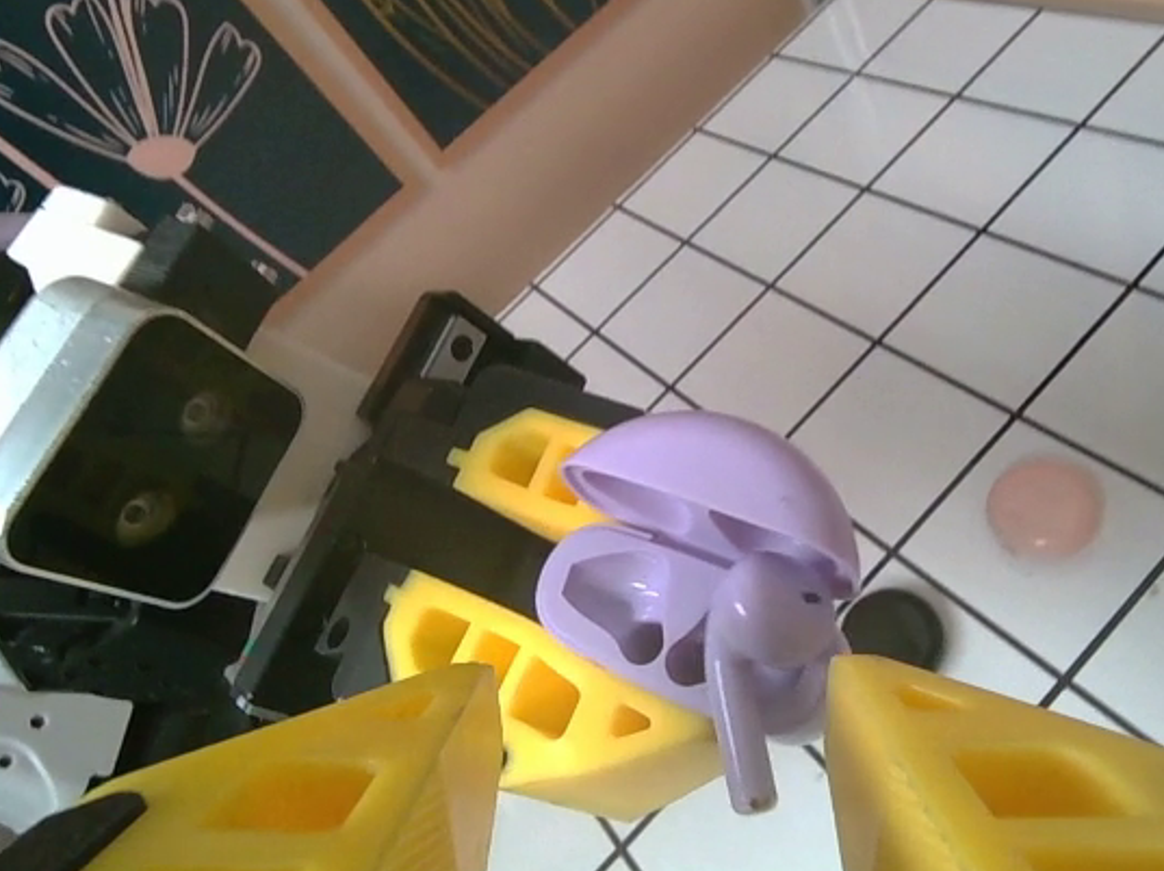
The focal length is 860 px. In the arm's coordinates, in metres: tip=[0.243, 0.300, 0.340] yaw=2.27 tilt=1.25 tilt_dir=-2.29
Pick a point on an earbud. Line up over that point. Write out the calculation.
Earbud: pixel (764, 638)
Where the gripper would land: (744, 773)
Offset right in the image ≈ 0.006 m
Offset up in the image ≈ 0.015 m
Image right, in the arm's axes = (cos(yaw), sin(yaw)) = (cos(2.27), sin(2.27)) = (-0.644, 0.765)
Image up, in the arm's axes = (-sin(yaw), cos(yaw)) = (-0.765, -0.644)
Move = offset right × image right + offset up × image up = 0.006 × (-0.644, 0.765) + 0.015 × (-0.765, -0.644) = (-0.015, -0.005) m
New position = tip + move = (0.243, 0.300) + (-0.015, -0.005) = (0.228, 0.295) m
Distance to move = √((-0.015)² + (-0.005)²) = 0.016 m
Already lined up (within 0.02 m)? 0.016 < 0.02, so yes
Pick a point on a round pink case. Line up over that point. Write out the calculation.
Round pink case: pixel (1043, 510)
Where the gripper would land: (744, 773)
Offset right in the image ≈ 0.061 m
Offset up in the image ≈ 0.189 m
Image right, in the arm's axes = (cos(yaw), sin(yaw)) = (cos(2.27), sin(2.27)) = (-0.644, 0.765)
Image up, in the arm's axes = (-sin(yaw), cos(yaw)) = (-0.765, -0.644)
Move = offset right × image right + offset up × image up = 0.061 × (-0.644, 0.765) + 0.189 × (-0.765, -0.644) = (-0.184, -0.075) m
New position = tip + move = (0.243, 0.300) + (-0.184, -0.075) = (0.059, 0.225) m
Distance to move = √((-0.184)² + (-0.075)²) = 0.199 m
Already lined up (within 0.02 m)? 0.199 ≥ 0.02, so no
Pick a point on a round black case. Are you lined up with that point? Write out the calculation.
Round black case: pixel (898, 625)
Where the gripper would land: (744, 773)
Offset right in the image ≈ -0.017 m (measured parallel to the ground, though from here the point appears right of the landing spot)
Offset up in the image ≈ 0.154 m
Image right, in the arm's axes = (cos(yaw), sin(yaw)) = (cos(2.27), sin(2.27)) = (-0.644, 0.765)
Image up, in the arm's axes = (-sin(yaw), cos(yaw)) = (-0.765, -0.644)
Move = offset right × image right + offset up × image up = -0.017 × (-0.644, 0.765) + 0.154 × (-0.765, -0.644) = (-0.107, -0.112) m
New position = tip + move = (0.243, 0.300) + (-0.107, -0.112) = (0.136, 0.188) m
Distance to move = √((-0.107)² + (-0.112)²) = 0.155 m
Lined up (within 0.02 m)? 0.155 ≥ 0.02, so no
